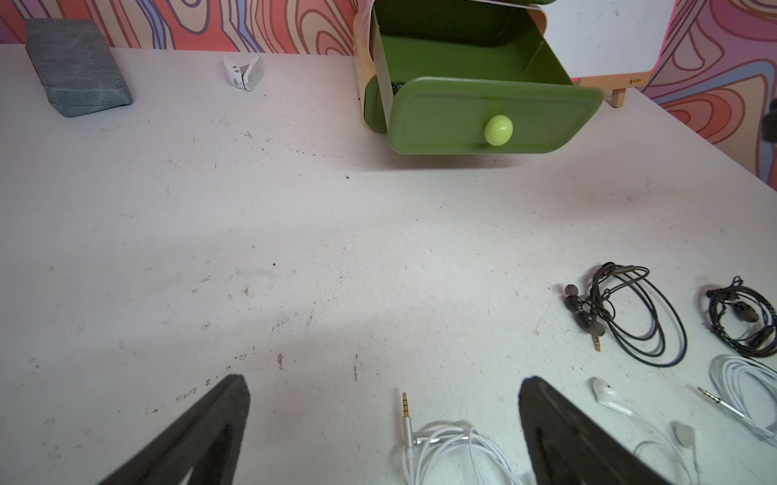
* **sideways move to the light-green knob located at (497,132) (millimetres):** 94 right
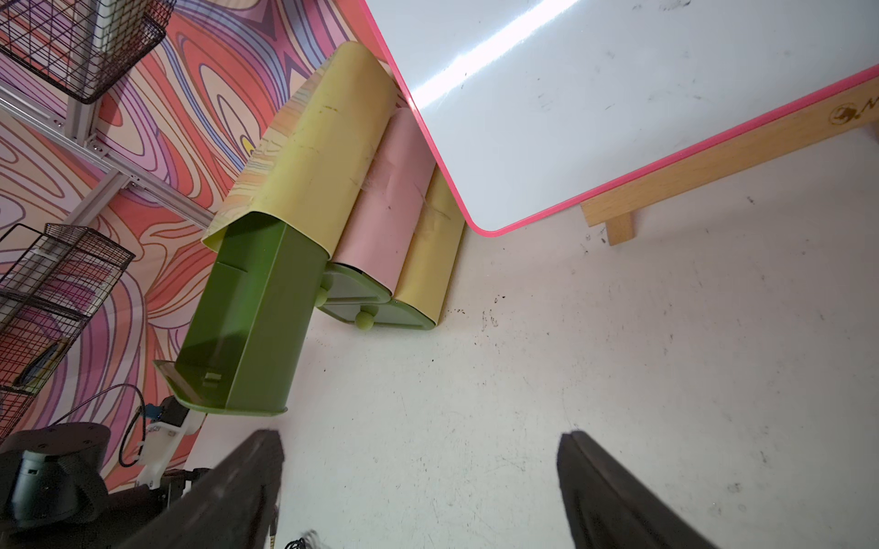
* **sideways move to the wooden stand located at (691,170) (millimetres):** 186 right
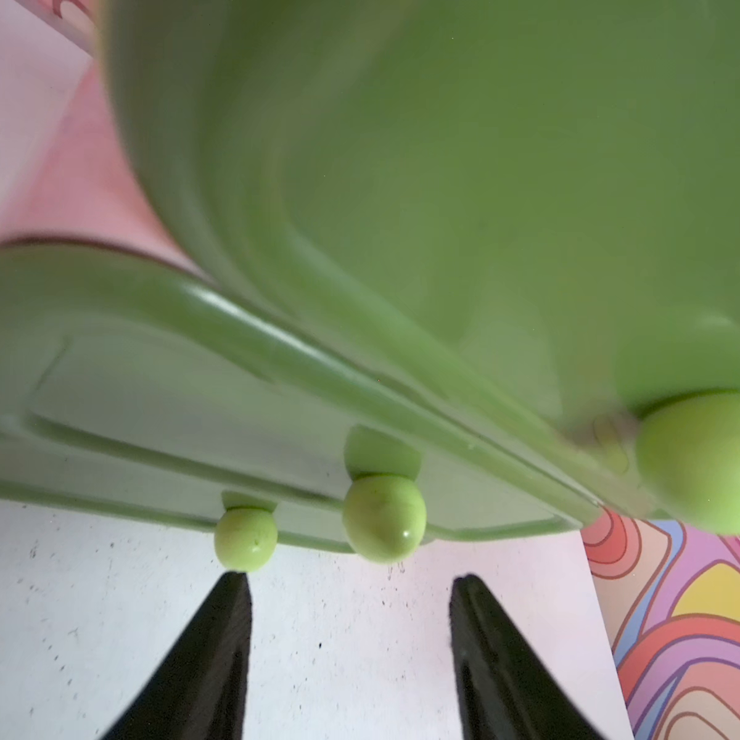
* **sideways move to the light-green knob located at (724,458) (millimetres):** 54 right
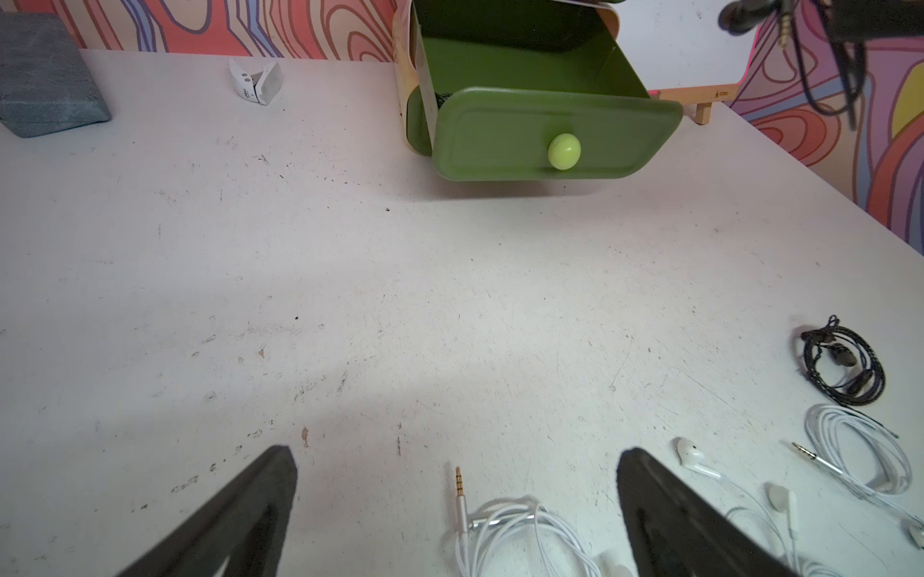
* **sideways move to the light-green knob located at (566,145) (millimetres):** 75 right
